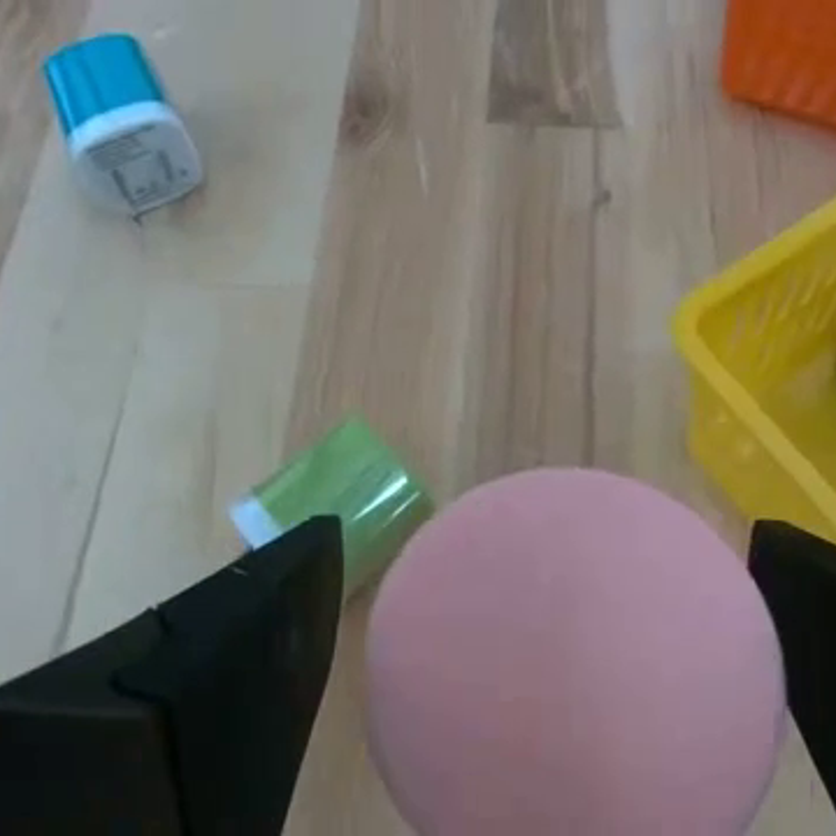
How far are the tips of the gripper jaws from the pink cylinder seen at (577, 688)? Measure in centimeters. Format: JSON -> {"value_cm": 3.6}
